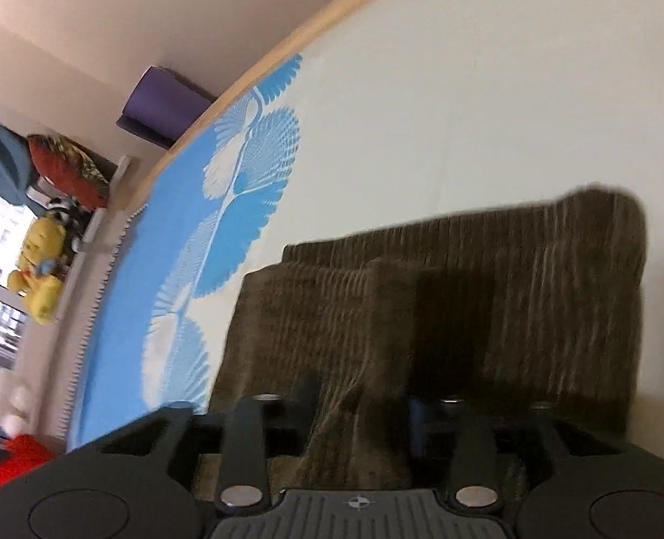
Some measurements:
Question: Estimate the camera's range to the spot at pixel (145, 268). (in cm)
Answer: Its depth is about 71.5 cm.

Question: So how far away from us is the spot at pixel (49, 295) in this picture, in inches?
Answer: It's about 44.4 in away.

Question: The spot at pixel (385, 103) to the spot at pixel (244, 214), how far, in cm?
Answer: Best guess: 18.4 cm.

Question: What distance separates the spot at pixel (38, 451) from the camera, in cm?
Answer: Roughly 81.1 cm from the viewpoint.

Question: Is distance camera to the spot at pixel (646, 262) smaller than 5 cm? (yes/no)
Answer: No.

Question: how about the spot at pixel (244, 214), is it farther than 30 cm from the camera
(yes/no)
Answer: Yes.

